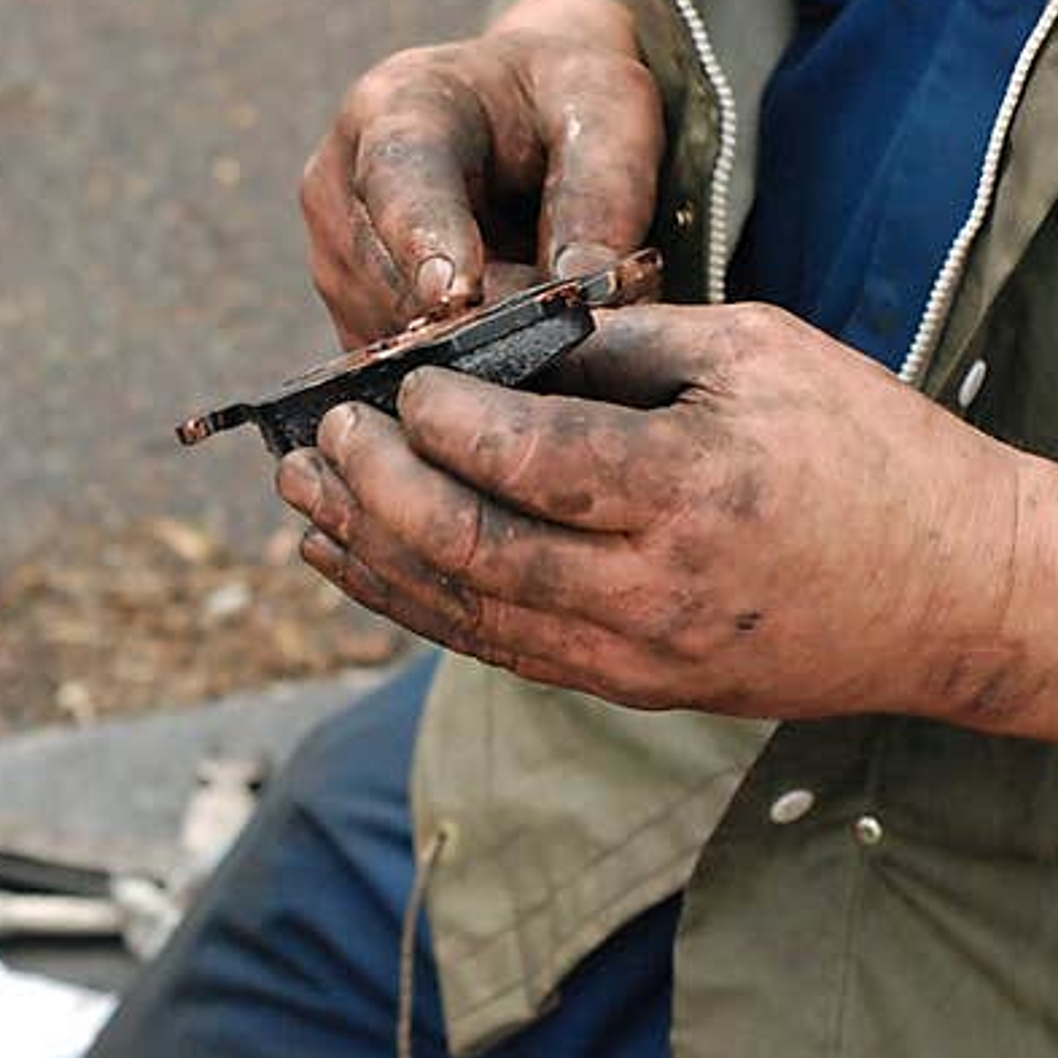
### What is the depth value of point (526,612)?
94.1 cm.

### distance from camera to point (695,340)?
93.2 cm.

### What is the depth value of the rusty machine part at (442,345)?
94.3 cm.

### Depth-wise, which is further back, point (615,887) or point (706,348)?
Point (615,887).

